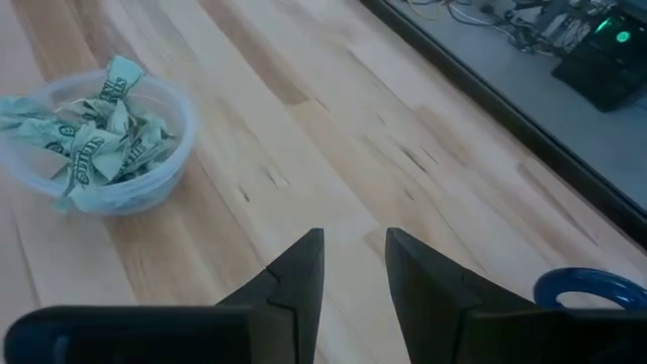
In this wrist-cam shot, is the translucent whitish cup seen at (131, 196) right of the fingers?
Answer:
No
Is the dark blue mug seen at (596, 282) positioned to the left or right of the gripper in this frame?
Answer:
right
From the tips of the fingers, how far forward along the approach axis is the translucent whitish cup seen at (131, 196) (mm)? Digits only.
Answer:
81
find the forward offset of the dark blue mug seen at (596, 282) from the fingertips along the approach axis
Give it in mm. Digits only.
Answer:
72
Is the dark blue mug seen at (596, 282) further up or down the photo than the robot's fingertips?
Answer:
Down
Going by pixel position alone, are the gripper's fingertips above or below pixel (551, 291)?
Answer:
Above
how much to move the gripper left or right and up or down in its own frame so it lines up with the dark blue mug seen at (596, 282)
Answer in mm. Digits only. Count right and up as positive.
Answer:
[159, -73]
